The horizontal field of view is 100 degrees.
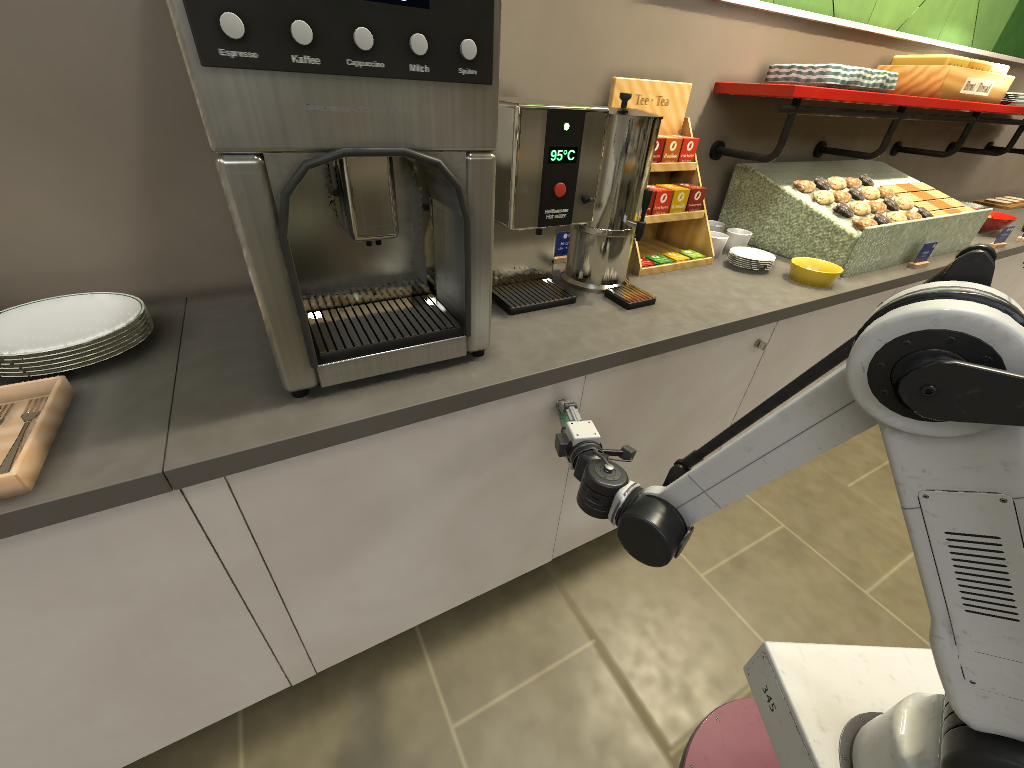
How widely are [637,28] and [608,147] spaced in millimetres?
517

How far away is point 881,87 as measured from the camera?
1.427 m

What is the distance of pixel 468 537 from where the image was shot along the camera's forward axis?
41.79 inches

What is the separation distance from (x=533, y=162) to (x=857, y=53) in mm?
1741

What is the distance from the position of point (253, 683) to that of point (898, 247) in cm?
227.2

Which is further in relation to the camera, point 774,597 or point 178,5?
point 774,597

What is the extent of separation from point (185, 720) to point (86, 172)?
1.139 m

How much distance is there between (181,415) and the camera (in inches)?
26.80

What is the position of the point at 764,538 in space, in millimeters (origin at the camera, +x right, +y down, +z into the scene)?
(928, 568, 1583)

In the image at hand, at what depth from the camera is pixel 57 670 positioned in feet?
2.298

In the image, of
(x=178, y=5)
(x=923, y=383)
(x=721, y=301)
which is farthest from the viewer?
(x=721, y=301)

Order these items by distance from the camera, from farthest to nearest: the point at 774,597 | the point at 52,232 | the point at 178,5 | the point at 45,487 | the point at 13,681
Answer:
the point at 774,597 > the point at 52,232 > the point at 13,681 > the point at 45,487 > the point at 178,5

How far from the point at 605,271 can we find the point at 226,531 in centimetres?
101.0

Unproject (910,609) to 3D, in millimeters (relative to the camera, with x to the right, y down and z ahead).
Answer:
(1285, 727, 1389)

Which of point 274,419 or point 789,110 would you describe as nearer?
point 274,419

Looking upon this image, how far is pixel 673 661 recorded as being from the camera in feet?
4.012

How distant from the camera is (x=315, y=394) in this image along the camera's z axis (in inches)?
29.28

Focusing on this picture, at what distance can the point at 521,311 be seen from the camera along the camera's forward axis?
1.043 m

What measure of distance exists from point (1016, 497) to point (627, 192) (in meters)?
0.900

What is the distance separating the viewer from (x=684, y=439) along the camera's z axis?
1.353 metres

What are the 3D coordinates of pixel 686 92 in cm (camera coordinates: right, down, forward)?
(54.5, -91.1, 134.6)

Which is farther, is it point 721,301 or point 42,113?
point 721,301

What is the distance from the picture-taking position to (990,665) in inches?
15.68
